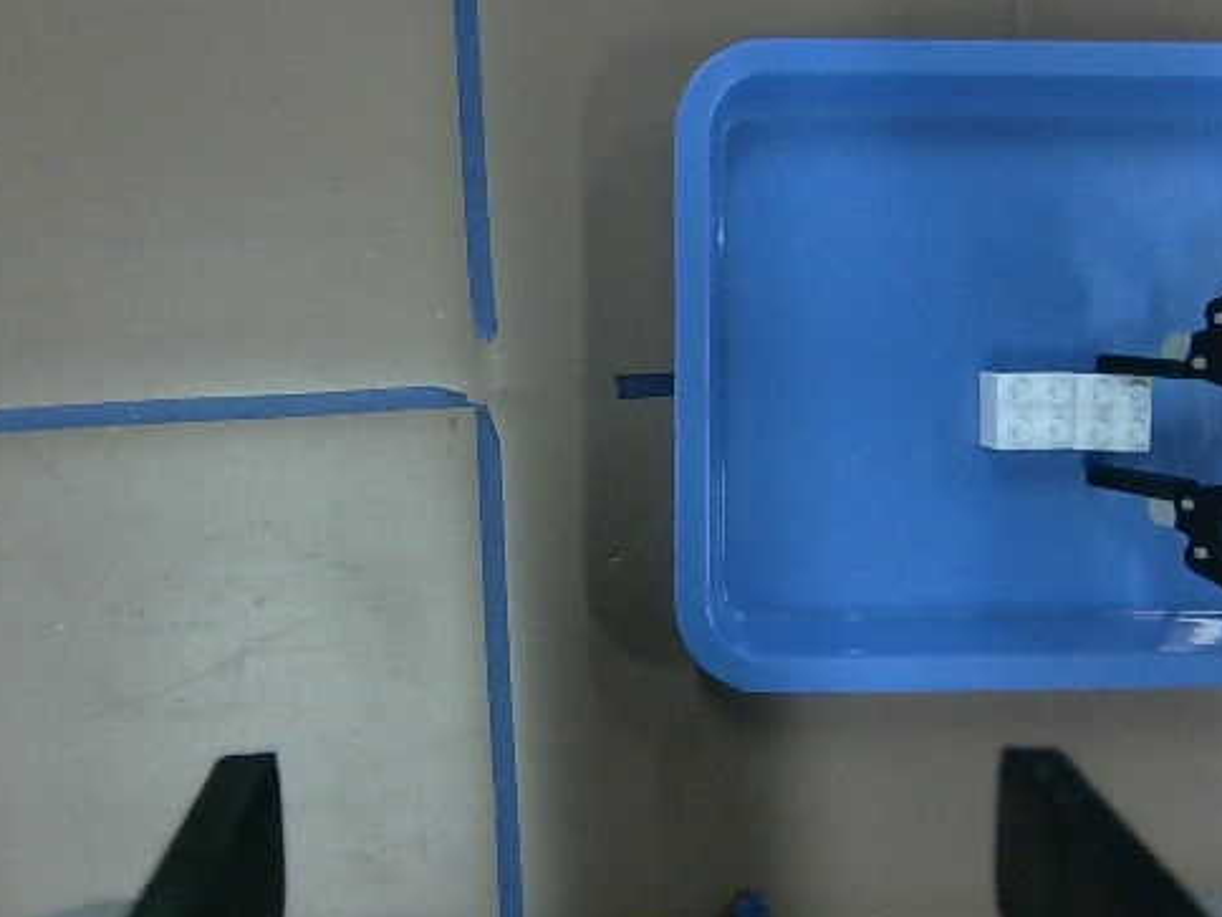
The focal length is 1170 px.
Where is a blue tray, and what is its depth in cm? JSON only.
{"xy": [910, 218], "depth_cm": 50.7}
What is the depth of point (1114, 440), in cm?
49.1
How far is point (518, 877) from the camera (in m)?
0.507
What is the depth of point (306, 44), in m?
0.498
